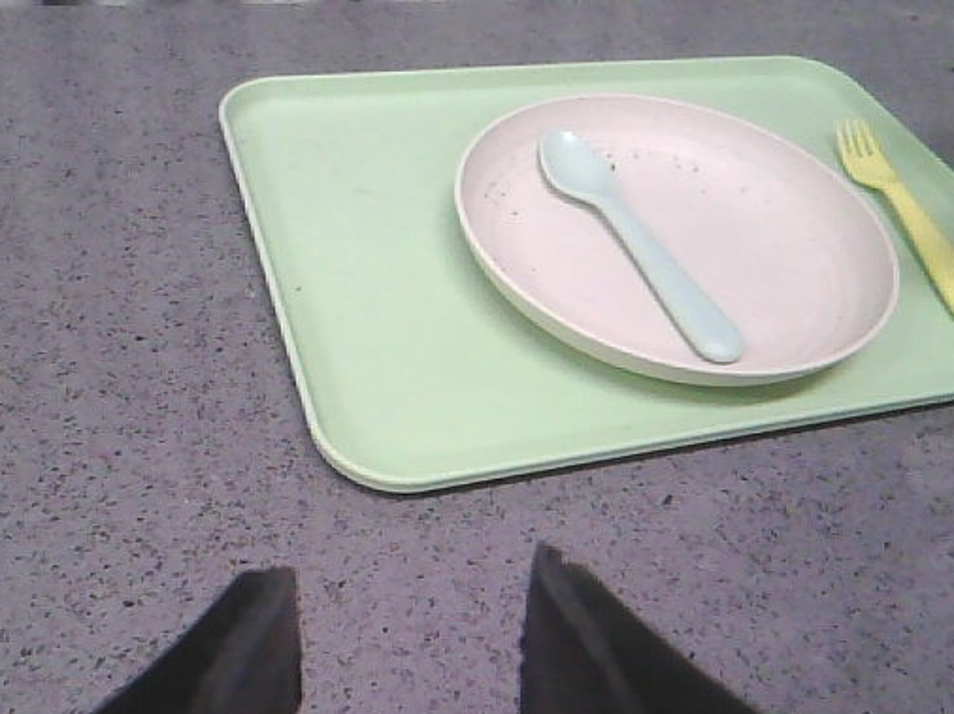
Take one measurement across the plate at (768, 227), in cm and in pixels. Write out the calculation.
Real size: about 19.4 cm
Edge pixels: (456, 175), (893, 306)
Size in the image = sqrt((893 - 456)^2 + (306 - 175)^2) = 456 px
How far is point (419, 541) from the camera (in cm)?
32.0
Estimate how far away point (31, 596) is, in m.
0.290
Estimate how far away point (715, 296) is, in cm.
41.6
